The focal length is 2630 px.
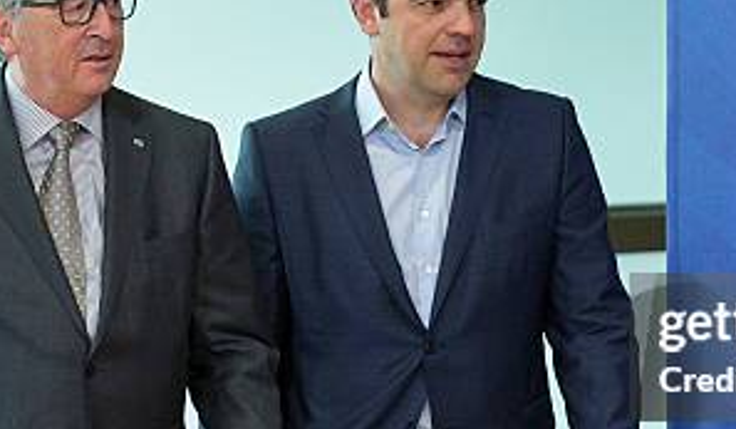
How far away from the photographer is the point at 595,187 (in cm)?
458

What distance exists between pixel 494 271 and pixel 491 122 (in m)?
0.26

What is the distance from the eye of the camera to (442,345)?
4.40m

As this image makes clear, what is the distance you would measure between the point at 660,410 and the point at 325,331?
22.9 inches

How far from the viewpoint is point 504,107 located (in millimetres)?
4524

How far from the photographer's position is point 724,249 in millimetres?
4243

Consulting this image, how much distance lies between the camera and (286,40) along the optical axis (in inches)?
283

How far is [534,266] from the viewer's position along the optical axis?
14.7 ft

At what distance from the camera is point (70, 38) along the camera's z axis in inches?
165

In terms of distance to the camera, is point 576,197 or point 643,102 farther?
point 643,102

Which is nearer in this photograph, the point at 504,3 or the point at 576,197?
the point at 576,197

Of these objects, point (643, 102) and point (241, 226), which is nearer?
point (241, 226)

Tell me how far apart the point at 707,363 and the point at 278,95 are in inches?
122

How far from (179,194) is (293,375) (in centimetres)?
41

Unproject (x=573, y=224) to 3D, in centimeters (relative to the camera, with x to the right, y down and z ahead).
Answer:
(35, 2, 450)

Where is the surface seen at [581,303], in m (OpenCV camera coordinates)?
(0.36, 0.15, 4.47)

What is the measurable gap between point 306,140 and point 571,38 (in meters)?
3.37

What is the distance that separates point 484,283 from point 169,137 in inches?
22.8

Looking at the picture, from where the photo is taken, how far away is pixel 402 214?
449 centimetres

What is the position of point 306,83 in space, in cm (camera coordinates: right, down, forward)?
(-17, -36, 724)

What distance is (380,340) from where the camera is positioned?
4.41 meters
